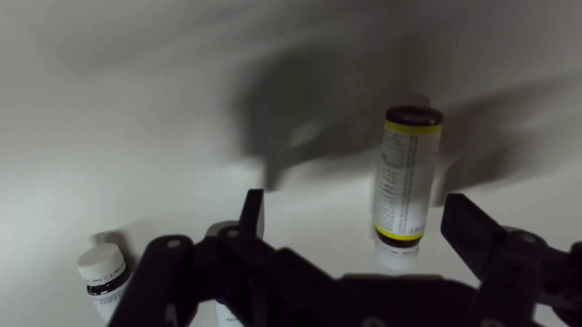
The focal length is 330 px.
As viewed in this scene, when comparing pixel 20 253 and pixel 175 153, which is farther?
pixel 20 253

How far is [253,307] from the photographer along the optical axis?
10.0 centimetres

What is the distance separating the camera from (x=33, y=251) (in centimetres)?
20.9

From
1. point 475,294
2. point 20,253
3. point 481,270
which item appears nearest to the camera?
point 475,294

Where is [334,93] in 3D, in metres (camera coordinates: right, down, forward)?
(0.020, -0.034, 0.159)

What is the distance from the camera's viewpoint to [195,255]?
0.363 feet

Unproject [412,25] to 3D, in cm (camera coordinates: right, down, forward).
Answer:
(5.2, -6.1, 14.6)

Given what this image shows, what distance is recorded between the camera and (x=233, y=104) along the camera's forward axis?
16.4 centimetres

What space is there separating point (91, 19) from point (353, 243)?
0.569ft

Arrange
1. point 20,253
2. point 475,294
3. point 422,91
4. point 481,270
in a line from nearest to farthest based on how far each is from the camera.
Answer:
1. point 475,294
2. point 481,270
3. point 422,91
4. point 20,253

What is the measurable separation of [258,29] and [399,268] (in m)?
0.135

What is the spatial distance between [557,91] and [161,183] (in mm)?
200

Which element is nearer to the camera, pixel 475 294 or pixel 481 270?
pixel 475 294

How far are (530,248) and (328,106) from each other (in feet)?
0.320

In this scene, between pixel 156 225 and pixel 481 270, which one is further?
pixel 156 225

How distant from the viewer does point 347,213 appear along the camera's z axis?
0.184 meters

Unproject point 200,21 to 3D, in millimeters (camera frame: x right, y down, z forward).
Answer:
(-41, -65, 150)

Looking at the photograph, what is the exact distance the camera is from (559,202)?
0.567 feet

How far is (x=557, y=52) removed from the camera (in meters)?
0.146

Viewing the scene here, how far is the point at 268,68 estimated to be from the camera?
156 mm

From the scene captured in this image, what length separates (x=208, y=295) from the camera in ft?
0.382

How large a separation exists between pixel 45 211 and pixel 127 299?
6.01 inches

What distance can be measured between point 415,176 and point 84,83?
0.541ft
